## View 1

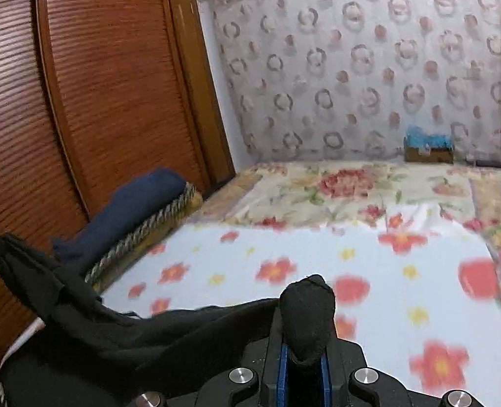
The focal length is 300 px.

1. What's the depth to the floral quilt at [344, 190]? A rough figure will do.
1.04 m.
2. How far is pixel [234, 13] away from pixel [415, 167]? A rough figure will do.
1.84 m.
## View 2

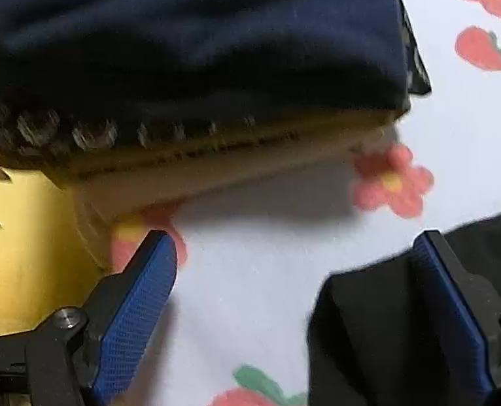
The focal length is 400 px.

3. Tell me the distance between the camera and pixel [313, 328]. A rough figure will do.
0.12 m.
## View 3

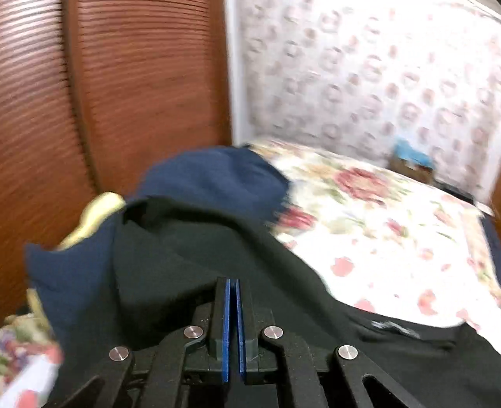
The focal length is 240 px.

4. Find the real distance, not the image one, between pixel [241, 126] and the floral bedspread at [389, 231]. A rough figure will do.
1.78 m.
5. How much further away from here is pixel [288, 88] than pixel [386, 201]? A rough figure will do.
0.88 m.
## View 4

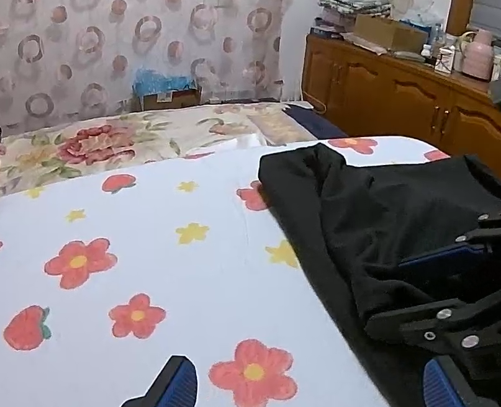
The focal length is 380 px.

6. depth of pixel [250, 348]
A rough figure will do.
0.20 m.
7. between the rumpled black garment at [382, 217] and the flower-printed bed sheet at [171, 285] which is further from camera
The rumpled black garment.
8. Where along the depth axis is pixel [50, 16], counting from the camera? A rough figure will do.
1.57 m.
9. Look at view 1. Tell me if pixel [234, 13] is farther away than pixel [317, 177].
Yep.
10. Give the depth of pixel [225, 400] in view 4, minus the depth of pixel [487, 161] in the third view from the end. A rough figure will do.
0.03 m.
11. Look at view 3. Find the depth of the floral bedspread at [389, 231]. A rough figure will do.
0.74 m.
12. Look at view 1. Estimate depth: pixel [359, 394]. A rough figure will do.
0.06 m.
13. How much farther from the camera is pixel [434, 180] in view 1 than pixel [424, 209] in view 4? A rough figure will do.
0.68 m.
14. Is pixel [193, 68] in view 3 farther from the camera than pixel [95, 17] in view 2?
Yep.
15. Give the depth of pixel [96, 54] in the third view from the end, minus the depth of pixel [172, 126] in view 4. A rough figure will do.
-1.19 m.
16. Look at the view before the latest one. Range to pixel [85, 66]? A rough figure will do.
0.52 m.
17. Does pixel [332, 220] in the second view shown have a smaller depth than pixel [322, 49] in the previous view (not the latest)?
Yep.
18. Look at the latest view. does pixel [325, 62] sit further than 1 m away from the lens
Yep.
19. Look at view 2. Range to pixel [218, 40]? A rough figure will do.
0.10 m.
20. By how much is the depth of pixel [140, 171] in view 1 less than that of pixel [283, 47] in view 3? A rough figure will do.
0.36 m.
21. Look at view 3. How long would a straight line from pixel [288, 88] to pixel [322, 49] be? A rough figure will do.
0.44 m.
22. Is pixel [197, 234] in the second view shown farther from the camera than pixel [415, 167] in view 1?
Nope.
